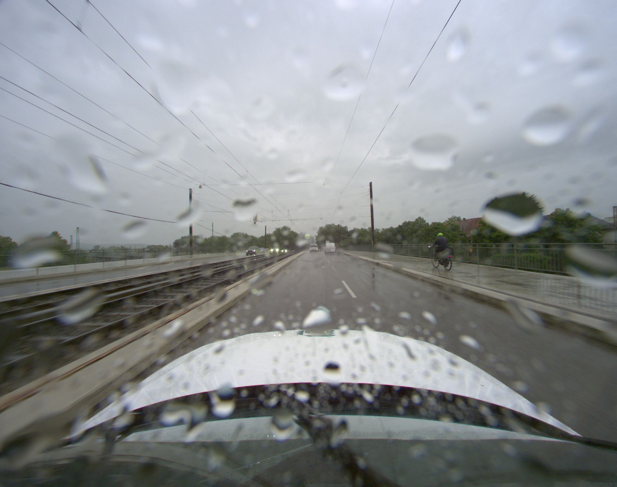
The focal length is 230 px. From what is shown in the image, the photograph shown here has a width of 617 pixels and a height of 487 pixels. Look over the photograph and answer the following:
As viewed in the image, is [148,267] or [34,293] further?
[148,267]

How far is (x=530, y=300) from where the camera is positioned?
519 centimetres

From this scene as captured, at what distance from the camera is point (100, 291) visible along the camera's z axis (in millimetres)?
8089

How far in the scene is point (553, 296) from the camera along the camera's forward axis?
5.49 m

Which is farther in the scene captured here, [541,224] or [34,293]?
[541,224]

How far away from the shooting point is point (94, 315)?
5.03m

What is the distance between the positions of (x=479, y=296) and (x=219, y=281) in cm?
914

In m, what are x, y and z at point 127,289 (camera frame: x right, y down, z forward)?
(-6.33, 1.61, 7.87)

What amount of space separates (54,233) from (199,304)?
109262 millimetres

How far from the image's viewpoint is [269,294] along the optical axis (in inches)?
275

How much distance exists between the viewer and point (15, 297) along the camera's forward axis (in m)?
6.98

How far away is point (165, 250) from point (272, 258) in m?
16.5

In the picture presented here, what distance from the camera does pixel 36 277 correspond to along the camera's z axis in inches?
519

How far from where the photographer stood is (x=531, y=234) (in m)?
53.1

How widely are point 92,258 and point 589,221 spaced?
82911 mm

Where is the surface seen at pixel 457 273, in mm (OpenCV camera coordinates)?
(5981, 1298, 9560)

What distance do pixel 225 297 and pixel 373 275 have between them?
7.51 m

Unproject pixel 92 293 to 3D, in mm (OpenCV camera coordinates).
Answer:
(-7332, 1678, 7698)

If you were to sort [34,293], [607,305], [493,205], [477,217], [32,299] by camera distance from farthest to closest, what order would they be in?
[477,217] → [493,205] → [34,293] → [32,299] → [607,305]

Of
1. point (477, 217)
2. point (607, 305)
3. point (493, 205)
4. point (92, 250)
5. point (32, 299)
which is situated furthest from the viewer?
point (477, 217)

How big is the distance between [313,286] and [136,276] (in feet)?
30.6

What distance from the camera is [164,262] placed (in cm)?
2460

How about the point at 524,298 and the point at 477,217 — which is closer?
the point at 524,298
